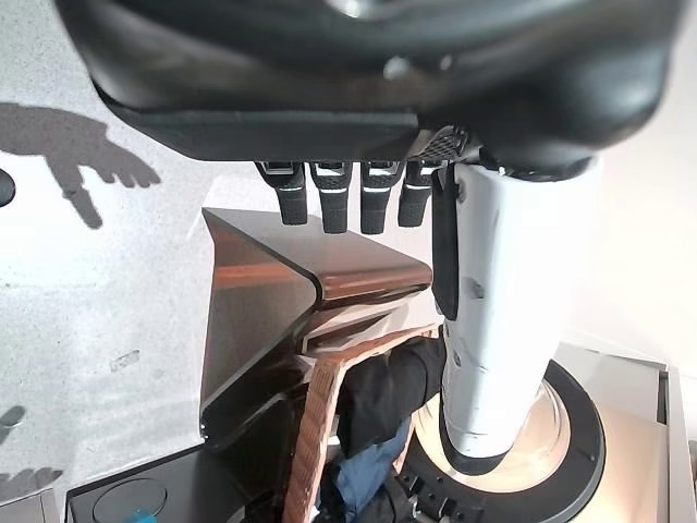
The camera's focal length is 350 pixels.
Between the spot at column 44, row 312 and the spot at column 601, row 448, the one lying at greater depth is the spot at column 601, row 448.
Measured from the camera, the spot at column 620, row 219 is 61 in away.
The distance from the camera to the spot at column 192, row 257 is 26 in.
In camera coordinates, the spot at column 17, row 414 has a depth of 20 in.
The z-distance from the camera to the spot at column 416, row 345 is 20 in.
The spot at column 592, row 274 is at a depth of 66 in.
